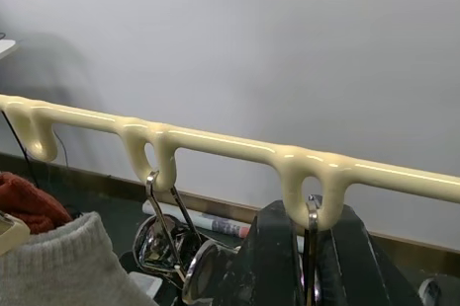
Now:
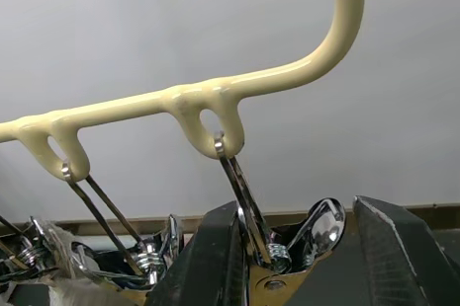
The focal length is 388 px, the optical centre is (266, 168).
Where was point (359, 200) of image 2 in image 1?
on the gripper
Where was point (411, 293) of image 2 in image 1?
on the gripper
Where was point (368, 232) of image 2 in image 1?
on the gripper
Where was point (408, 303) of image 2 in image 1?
on the gripper
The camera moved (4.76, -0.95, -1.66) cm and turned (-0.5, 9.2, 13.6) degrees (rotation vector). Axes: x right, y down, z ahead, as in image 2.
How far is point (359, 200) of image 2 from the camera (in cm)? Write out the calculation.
Match in image 1: it moves with the camera, so can't triangulate
Depth by eye ~ 10.1 cm
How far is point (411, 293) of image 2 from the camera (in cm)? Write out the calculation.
Match in image 1: it moves with the camera, so can't triangulate
Depth by eye ~ 6.7 cm
